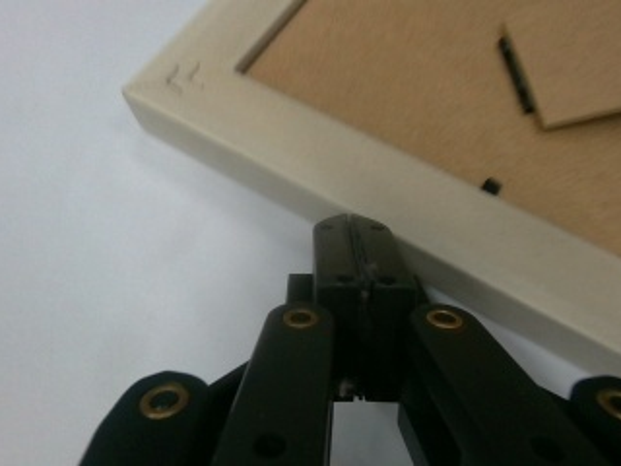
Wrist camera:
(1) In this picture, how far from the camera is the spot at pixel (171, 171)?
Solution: Around 0.132 metres.
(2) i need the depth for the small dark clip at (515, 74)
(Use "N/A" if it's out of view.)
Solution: That's 0.147 metres.
